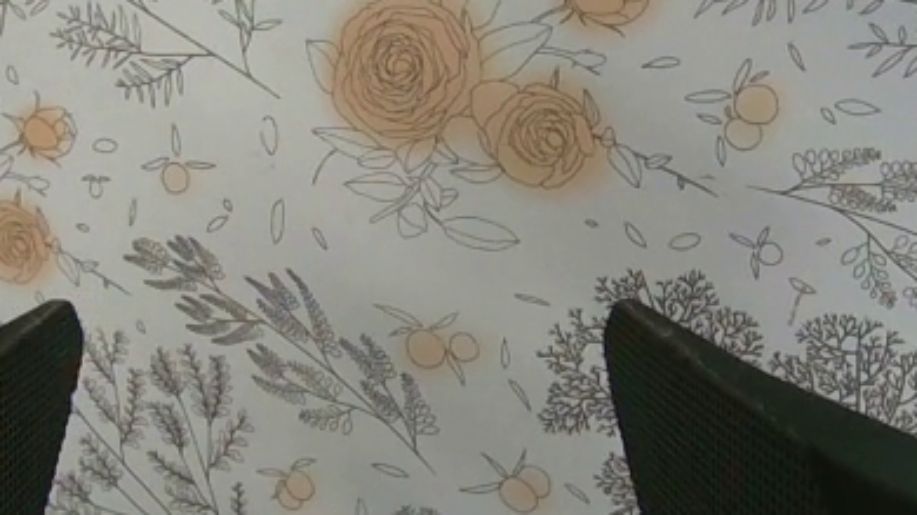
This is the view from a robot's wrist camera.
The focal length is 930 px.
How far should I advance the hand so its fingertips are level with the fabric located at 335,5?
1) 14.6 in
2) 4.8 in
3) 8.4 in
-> 2) 4.8 in
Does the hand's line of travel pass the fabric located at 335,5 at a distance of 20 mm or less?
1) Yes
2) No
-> 2) No
